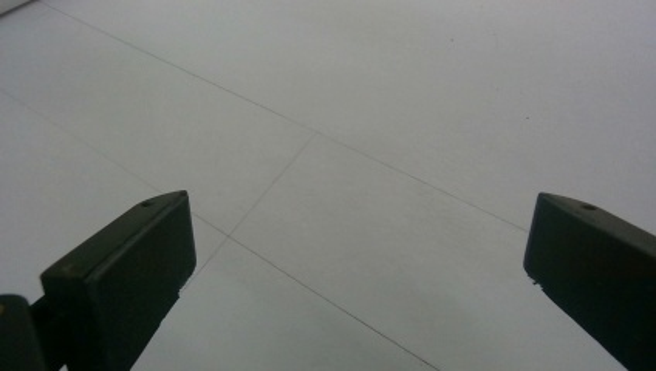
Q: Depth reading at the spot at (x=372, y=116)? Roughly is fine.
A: About 24 cm
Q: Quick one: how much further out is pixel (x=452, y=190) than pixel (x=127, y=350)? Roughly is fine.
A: About 14 cm
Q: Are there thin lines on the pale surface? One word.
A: Yes
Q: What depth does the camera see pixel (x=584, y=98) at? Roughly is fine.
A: About 25 cm
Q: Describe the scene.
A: Two dark gripper fingers reach in from the left and right over a pale, flat surface. The surface is marked with a few thin, straight lines and a couple of tiny dark specks. There is nothing between the fingers.
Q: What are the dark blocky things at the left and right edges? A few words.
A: The gripper's fingers
